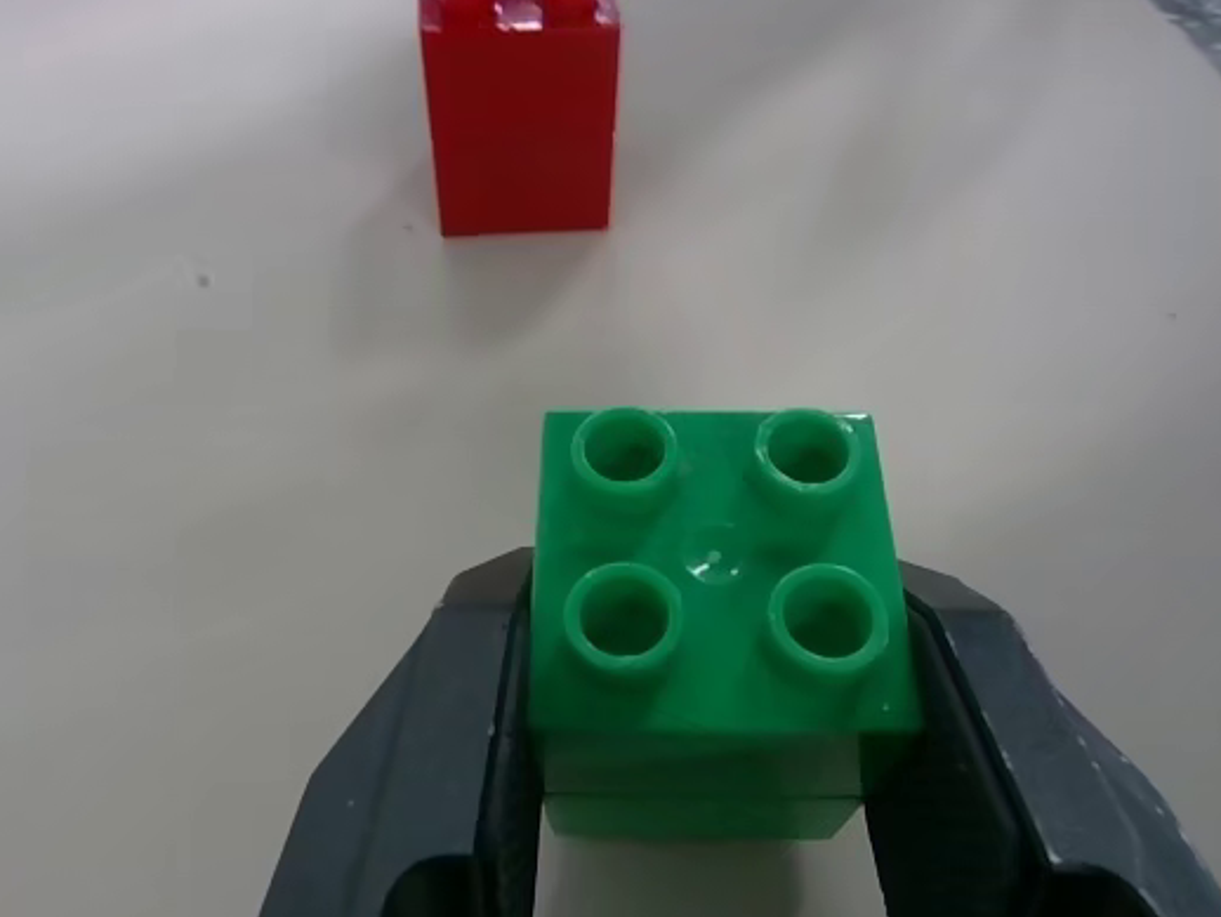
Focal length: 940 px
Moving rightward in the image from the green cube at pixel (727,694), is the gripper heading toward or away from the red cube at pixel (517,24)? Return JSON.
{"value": "away from"}
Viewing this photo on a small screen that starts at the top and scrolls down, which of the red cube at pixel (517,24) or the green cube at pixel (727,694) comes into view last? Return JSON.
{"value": "the green cube"}
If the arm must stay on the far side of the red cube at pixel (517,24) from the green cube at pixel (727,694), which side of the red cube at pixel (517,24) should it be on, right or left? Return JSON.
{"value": "left"}
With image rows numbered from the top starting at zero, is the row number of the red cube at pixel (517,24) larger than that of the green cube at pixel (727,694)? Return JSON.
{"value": "no"}
